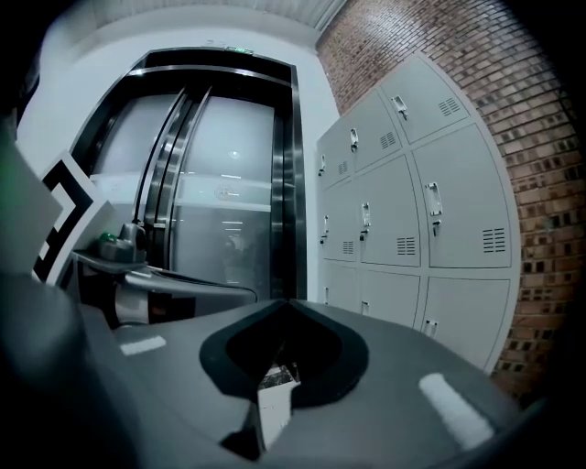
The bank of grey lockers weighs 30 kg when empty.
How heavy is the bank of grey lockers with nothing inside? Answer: The bank of grey lockers weighs 30 kg when empty.
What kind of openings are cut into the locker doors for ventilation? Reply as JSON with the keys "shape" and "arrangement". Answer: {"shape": "narrow horizontal slots", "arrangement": "stacked in small groups"}
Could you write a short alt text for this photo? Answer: Fisheye view from a gripper facing frosted glass doors and grey lockers against a brick wall.
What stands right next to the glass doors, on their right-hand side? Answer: A bank of grey metal lockers stands to the right of the glass doors.
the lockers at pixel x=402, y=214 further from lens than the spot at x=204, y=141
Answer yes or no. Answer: no
